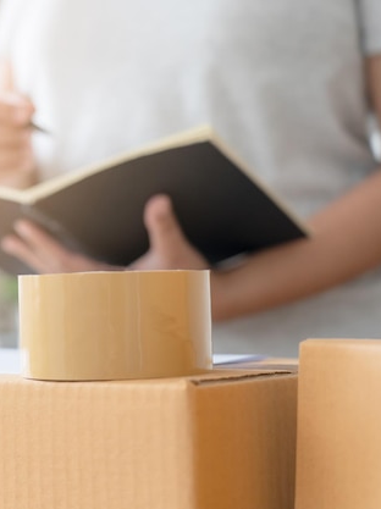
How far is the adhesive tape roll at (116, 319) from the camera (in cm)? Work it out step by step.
Edge pixels: (19, 329), (211, 323)
True span ≈ 8.7 cm
Span in the image = √((211 − 19)² + (329 − 323)²) = 192 px
Focal length ≈ 1850 px
Distance from the camera = focal length × true span ÷ span in the image = 1850 × 8.7 ÷ 192 = 83.8 cm
